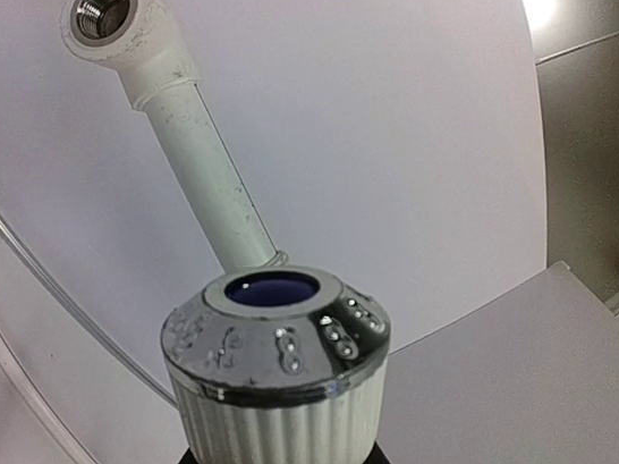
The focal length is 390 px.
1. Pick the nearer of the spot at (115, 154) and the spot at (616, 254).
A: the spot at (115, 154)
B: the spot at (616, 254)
A
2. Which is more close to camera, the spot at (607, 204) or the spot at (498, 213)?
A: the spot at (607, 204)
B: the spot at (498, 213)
B
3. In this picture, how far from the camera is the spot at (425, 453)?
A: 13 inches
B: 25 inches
B
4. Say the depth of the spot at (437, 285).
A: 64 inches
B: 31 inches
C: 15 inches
B
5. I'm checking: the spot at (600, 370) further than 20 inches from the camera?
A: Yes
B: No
A
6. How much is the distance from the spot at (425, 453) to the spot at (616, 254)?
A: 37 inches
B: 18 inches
A
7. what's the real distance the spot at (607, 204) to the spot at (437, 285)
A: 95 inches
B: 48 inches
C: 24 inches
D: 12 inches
C
